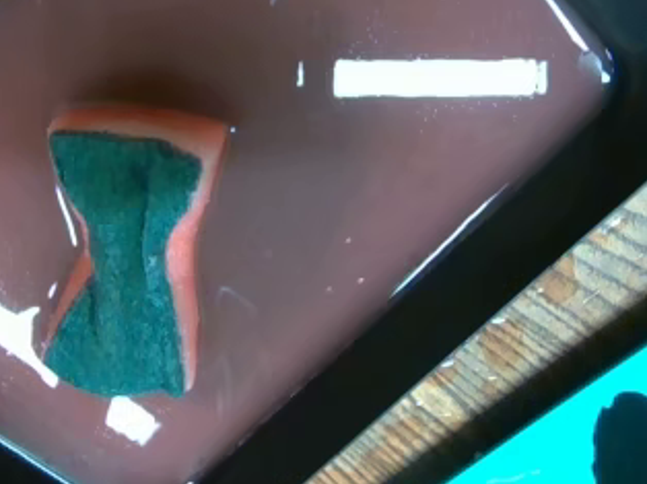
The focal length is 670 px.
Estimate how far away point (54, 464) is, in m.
0.261
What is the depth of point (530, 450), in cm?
27.6
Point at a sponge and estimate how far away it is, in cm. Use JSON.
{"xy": [137, 155], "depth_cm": 19.3}
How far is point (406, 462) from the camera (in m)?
0.278
